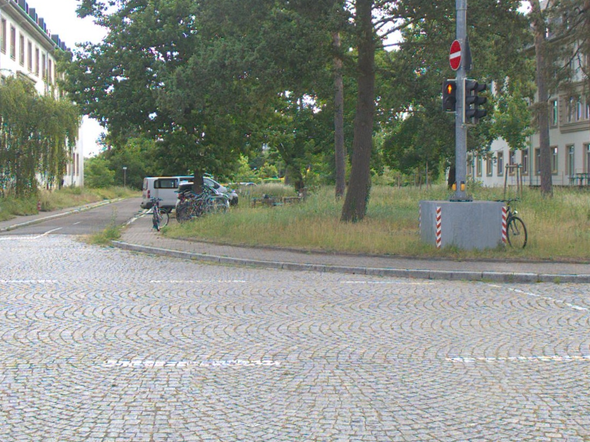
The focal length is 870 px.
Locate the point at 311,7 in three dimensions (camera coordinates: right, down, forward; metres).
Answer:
(0.47, -5.70, 24.04)

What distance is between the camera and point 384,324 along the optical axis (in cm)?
947

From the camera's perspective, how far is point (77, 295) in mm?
11695

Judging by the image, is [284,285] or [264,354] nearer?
[264,354]

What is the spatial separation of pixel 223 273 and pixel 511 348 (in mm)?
7676

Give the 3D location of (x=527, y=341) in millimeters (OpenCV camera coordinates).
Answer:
(2282, 1128, 8693)

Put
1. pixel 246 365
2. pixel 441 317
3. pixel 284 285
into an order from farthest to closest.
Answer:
pixel 284 285
pixel 441 317
pixel 246 365

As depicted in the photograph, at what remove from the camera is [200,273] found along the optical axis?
49.3 feet

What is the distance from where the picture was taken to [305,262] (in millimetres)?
16947

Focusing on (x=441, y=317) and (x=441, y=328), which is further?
(x=441, y=317)

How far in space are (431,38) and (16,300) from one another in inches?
575

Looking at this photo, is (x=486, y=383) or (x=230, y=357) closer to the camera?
(x=486, y=383)

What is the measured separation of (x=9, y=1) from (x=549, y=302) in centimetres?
4661

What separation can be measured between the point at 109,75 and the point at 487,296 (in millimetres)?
28743

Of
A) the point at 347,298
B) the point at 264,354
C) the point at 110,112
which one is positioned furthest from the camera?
the point at 110,112

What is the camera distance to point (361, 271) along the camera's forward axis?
634 inches

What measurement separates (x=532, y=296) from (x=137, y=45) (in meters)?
25.4

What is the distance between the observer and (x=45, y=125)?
150ft

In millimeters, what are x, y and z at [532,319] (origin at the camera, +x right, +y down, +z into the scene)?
(2632, 1040, 9787)

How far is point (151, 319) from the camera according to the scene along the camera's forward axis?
964cm

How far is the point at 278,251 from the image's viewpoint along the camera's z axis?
19.1 m

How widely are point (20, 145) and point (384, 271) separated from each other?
3613 cm

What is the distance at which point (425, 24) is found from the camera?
2270 cm
